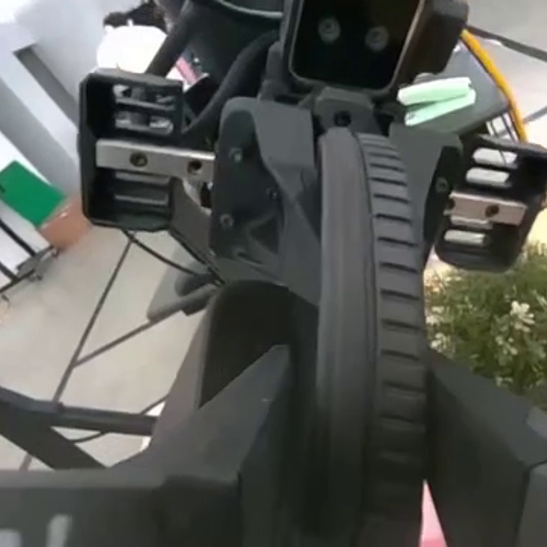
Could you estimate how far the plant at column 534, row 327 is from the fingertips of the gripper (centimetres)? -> Measured at the fingertips, my distance to the plant at column 534, row 327 is 29.2 cm.
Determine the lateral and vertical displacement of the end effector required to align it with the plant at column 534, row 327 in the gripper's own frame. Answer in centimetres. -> The alignment correction needed for the plant at column 534, row 327 in the gripper's frame is 15.3 cm to the right and 10.4 cm down.
